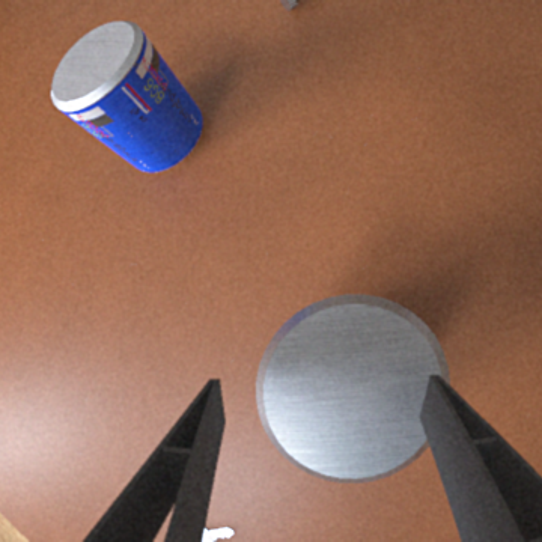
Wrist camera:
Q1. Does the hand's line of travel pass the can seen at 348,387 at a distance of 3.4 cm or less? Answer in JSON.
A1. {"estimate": true}

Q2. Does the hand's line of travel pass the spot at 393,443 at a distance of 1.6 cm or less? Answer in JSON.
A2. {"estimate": false}

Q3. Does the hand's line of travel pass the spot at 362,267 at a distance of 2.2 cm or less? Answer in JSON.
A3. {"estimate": false}

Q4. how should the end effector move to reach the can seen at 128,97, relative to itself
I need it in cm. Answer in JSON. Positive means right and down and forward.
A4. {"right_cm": -10.9, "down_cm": -10.6, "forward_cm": 12.8}

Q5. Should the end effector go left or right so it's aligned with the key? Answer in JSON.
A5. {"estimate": "left"}

